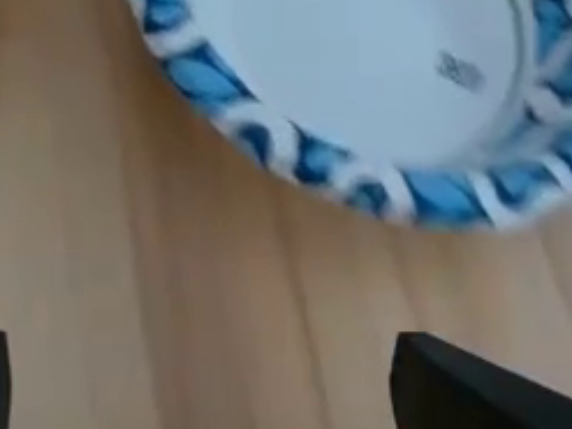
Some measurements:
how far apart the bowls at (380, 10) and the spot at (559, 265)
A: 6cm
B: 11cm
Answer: B: 11cm
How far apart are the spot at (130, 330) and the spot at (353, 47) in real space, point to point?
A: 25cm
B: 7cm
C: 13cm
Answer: C: 13cm
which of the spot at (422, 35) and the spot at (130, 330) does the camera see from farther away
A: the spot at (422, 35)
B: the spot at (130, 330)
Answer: A: the spot at (422, 35)
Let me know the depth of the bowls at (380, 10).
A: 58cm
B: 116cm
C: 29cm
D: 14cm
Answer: C: 29cm
